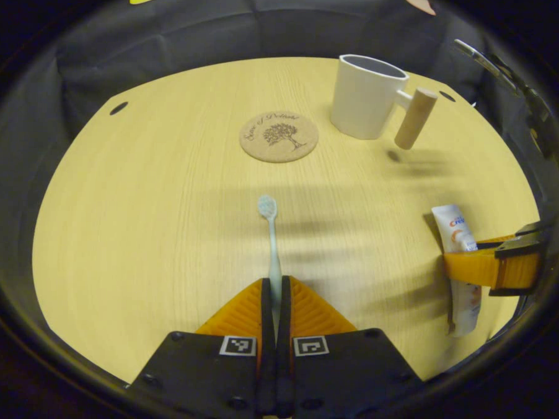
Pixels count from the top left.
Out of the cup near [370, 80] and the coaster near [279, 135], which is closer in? cup
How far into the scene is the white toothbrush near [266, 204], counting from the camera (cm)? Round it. 19
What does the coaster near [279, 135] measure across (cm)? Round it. 10
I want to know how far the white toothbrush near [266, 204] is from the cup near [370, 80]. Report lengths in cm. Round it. 19
